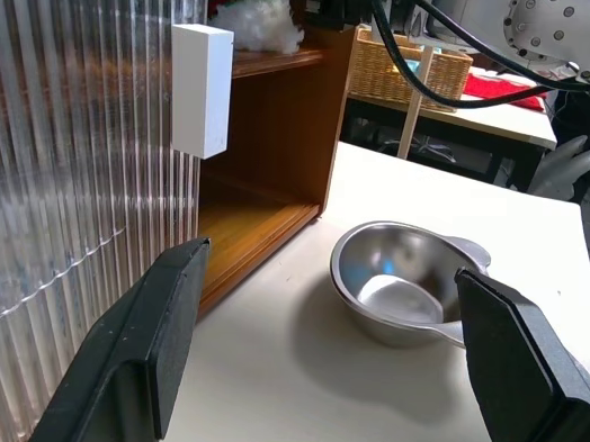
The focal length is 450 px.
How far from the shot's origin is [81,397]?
2.44 inches

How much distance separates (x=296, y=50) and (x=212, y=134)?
15.9cm

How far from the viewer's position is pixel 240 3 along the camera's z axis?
296 mm

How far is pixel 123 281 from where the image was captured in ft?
0.75

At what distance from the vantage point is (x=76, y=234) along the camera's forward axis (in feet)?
0.63

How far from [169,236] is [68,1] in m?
0.13

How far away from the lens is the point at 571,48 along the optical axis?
0.25 metres

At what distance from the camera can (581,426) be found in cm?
6.6

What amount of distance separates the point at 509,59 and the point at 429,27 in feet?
0.18

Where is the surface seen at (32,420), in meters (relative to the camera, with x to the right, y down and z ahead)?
(-0.119, 0.090, 0.199)

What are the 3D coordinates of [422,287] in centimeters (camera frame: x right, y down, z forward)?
(11.1, 5.8, 38.3)

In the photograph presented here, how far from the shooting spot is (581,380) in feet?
0.22

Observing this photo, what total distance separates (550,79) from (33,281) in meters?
0.30

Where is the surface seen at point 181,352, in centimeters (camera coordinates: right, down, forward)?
(-2.2, 2.5, 8.5)

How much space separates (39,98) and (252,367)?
0.674 feet

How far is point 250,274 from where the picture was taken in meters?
0.38

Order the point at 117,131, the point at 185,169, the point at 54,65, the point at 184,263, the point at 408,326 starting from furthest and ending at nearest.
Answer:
the point at 408,326 → the point at 185,169 → the point at 117,131 → the point at 54,65 → the point at 184,263

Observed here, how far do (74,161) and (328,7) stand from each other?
0.648 feet

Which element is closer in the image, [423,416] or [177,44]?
[177,44]

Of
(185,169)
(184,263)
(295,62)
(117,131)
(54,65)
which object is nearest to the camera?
(184,263)

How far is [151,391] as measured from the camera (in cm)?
7.0

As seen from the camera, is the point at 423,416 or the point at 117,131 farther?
the point at 423,416

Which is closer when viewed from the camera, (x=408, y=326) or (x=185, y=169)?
(x=185, y=169)
